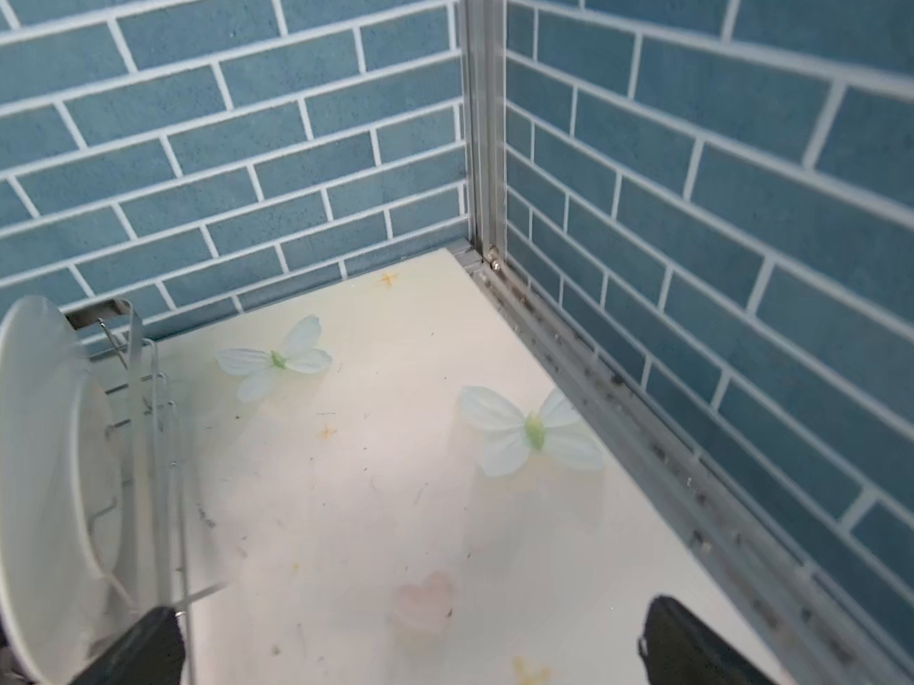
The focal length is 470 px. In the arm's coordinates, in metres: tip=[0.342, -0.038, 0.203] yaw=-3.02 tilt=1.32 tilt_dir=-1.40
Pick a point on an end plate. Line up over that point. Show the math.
End plate: at (42, 470)
Where the gripper would land: below the image
Gap right in the image ≈ -0.154 m
Gap up in the image ≈ 0.079 m
Image right, in the arm's axes = (cos(yaw), sin(yaw)) = (cos(-3.02), sin(-3.02)) = (-0.993, -0.121)
Image up, in the arm's axes = (-sin(yaw), cos(yaw)) = (0.121, -0.993)
Move = gap right × image right + gap up × image up = -0.154 × (-0.993, -0.121) + 0.079 × (0.121, -0.993) = (0.162, -0.060) m
New position = tip + move = (0.342, -0.038) + (0.162, -0.060) = (0.504, -0.098) m
Length of the move = √(0.162² + (-0.060)²) = 0.173 m
Already lined up (within 0.02 m)? 0.173 ≥ 0.02, so no
